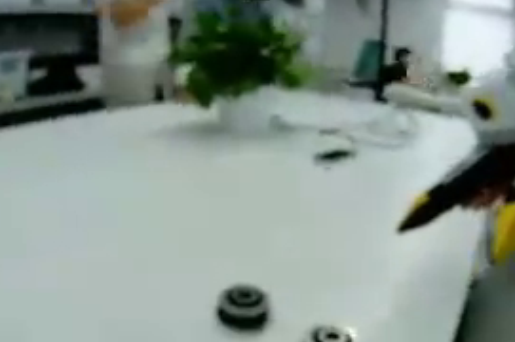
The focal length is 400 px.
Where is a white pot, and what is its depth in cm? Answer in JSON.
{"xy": [246, 113], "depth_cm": 96.7}
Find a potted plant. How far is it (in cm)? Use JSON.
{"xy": [236, 56], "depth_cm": 88.7}
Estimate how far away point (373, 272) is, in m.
0.406
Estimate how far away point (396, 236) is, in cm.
49.1
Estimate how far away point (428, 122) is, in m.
1.498
